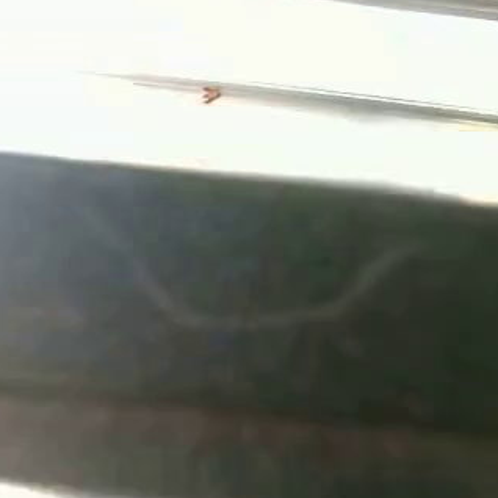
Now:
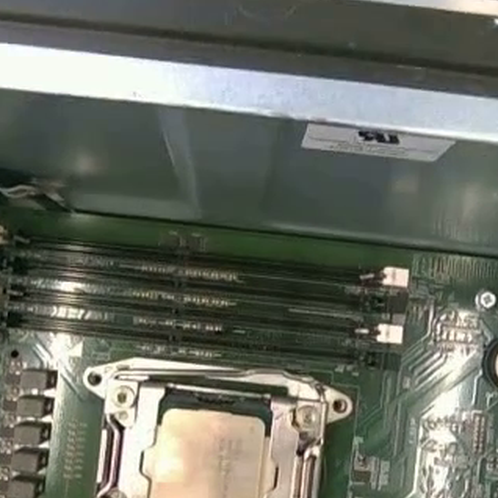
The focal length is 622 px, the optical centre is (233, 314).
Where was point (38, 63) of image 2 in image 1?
out of view
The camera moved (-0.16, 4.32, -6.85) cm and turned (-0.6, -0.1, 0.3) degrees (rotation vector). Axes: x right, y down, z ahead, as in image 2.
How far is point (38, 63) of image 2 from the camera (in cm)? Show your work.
Match in image 1: out of view, so can't triangulate
Estimated depth ≈ 9.2 cm
